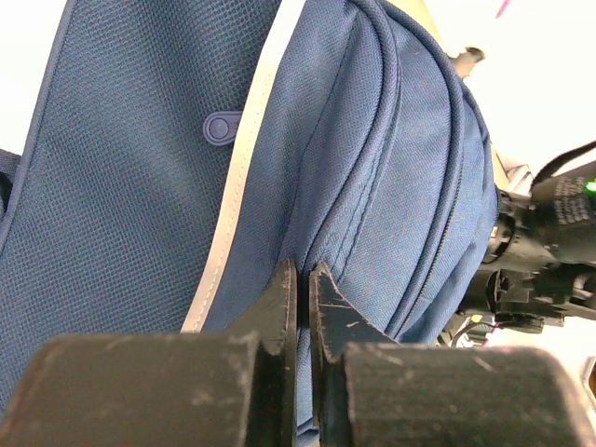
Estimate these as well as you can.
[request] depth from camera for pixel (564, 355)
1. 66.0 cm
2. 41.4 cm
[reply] 1
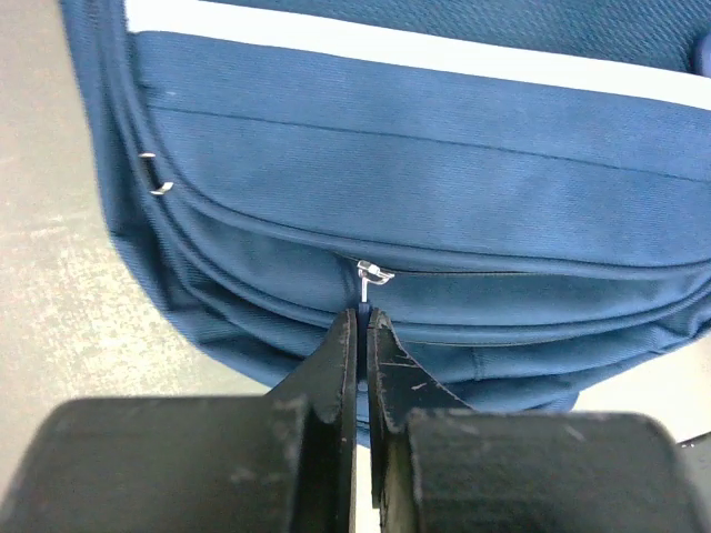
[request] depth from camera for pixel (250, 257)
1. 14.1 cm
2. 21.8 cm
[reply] 1
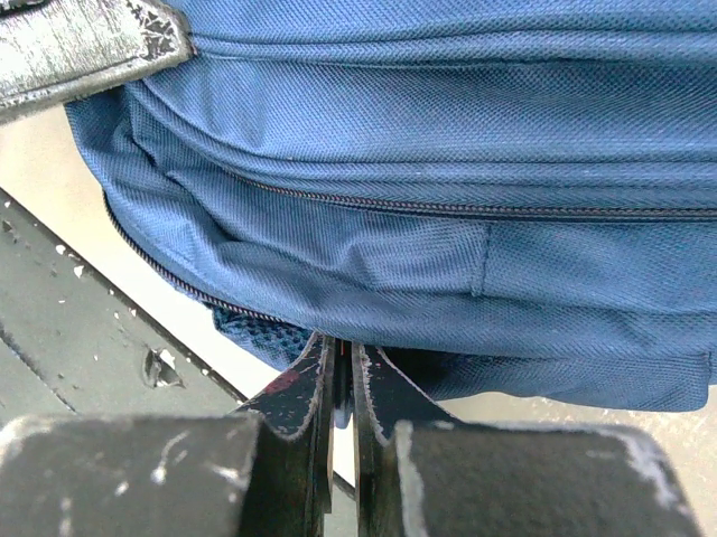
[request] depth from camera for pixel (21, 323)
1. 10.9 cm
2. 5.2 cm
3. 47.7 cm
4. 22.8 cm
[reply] 4
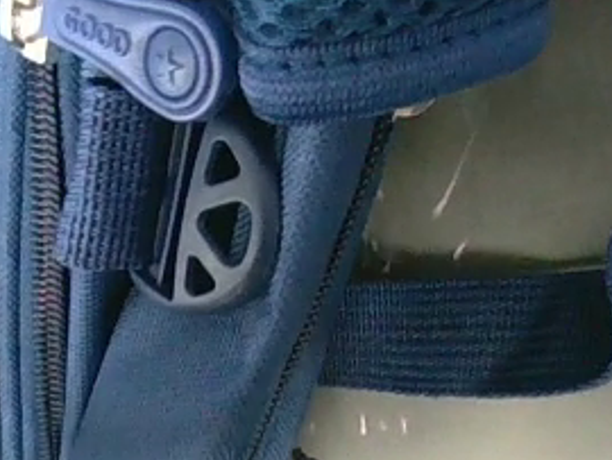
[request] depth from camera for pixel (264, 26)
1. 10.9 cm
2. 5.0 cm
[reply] 1
